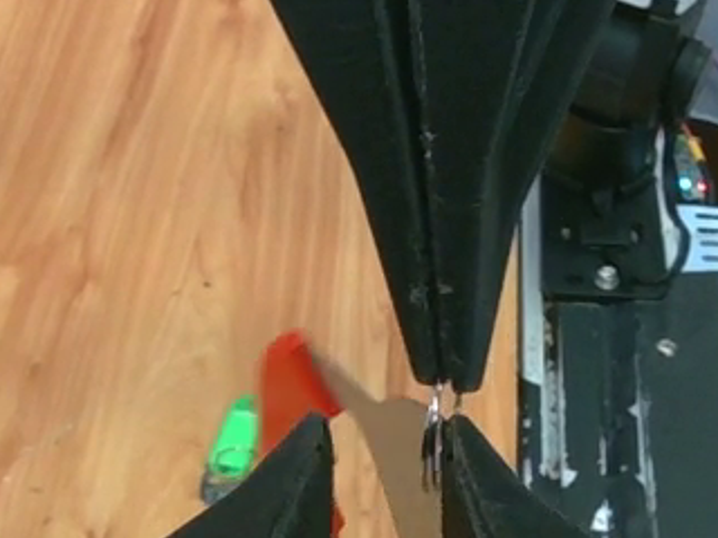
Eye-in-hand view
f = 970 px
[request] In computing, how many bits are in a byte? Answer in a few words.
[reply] Eight bits
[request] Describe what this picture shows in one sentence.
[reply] Black gripper parts are seen close up over a wood-grain surface with a blurry red and grey object and a small green object on it, and dark equipment stands at the right.
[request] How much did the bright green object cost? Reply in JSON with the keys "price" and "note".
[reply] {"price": null, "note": "The photo can't show what it cost."}
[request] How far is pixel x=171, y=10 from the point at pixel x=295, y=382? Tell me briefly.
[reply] Somewhere around 0.321 m.
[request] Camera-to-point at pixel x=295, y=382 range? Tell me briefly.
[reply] It's about 0.518 m away.
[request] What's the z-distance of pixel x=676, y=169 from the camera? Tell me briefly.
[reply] I'd estimate 0.593 m.
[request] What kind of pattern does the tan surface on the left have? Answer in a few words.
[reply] Wood grain
